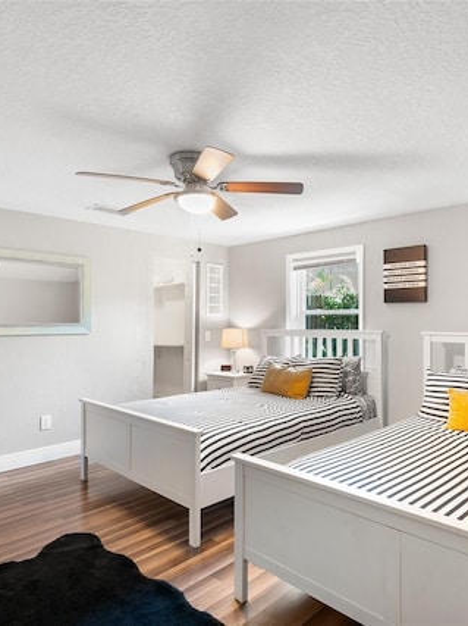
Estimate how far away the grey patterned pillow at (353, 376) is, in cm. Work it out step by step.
Edge pixels: (353, 356), (353, 395)
True span ≈ 35.7 cm
Span in pixels = 395 − 356 = 39 px
Focal length ≈ 440 px
Distance from the camera = focal length × true span / span in pixels = 440 × 35.7 / 39 = 402.8 cm
